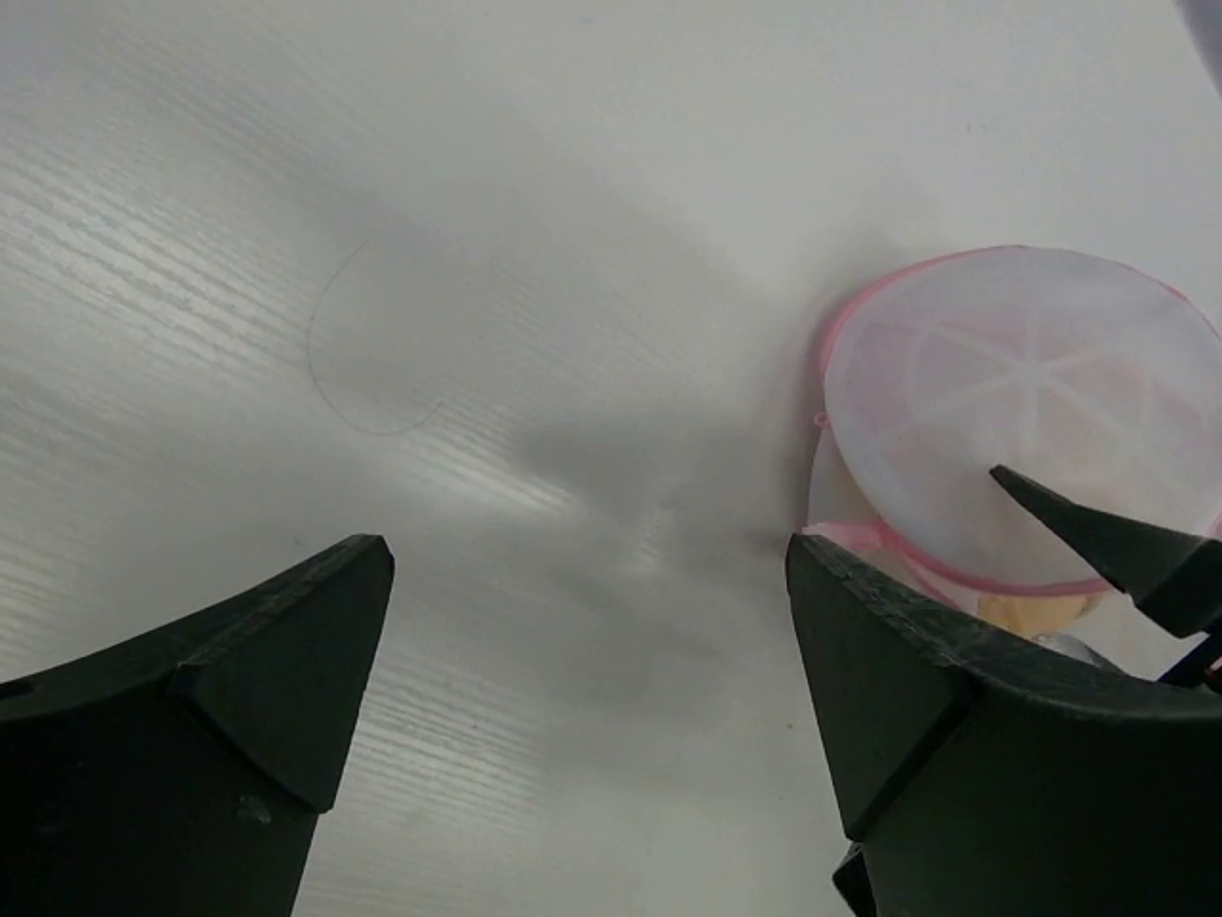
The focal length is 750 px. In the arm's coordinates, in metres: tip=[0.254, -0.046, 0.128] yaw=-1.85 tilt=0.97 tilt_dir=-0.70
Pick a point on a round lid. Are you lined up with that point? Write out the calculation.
Round lid: at (1062, 367)
Where the gripper would land if lowered vertically: (419, 505)
Gap right in the picture ≈ 0.223 m
Gap up in the picture ≈ 0.047 m
Picture right, in the arm's axes = (cos(yaw), sin(yaw)) = (cos(-1.85), sin(-1.85)) = (-0.276, -0.961)
Picture up, in the arm's axes = (-sin(yaw), cos(yaw)) = (0.961, -0.276)
Move = gap right * picture right + gap up * picture up = 0.223 * (-0.276, -0.961) + 0.047 * (0.961, -0.276) = (-0.016, -0.227) m
New position = tip + move = (0.254, -0.046) + (-0.016, -0.227) = (0.238, -0.273) m
Distance to move = sqrt((-0.016)^2 + (-0.227)^2) = 0.228 m
Lined up (within 0.02 m)? 0.228 >= 0.02, so no
